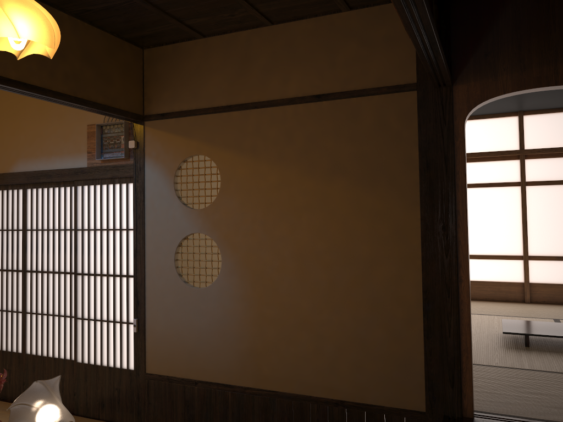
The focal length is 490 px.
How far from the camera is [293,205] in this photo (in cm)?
339

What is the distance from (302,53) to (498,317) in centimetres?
406

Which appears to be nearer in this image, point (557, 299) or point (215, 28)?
point (215, 28)

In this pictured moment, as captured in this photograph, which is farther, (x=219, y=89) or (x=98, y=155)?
(x=98, y=155)

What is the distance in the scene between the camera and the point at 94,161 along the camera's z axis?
4.13 m

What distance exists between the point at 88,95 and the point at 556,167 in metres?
9.88

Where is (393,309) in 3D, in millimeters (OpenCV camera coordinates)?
(712, 718, 3101)

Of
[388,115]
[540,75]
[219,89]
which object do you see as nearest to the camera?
[540,75]

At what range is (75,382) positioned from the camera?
13.7 ft

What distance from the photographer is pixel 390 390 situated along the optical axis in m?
3.09

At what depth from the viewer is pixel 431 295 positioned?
9.86ft

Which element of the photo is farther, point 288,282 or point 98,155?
point 98,155

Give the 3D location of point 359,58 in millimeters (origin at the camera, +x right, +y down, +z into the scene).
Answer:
(517, -920, 3238)

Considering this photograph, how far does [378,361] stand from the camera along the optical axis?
3.13 meters

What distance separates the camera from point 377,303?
314cm

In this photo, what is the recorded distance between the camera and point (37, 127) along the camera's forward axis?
14.5 feet

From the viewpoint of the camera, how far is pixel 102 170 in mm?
4083

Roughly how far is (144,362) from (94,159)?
1722 millimetres

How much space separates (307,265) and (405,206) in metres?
0.78

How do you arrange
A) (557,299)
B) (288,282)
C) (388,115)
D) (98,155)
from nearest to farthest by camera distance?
1. (388,115)
2. (288,282)
3. (98,155)
4. (557,299)

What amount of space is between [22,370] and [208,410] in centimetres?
203

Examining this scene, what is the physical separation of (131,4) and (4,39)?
2.94 ft

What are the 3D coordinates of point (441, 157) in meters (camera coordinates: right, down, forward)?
(0.99, -0.24, 3.00)
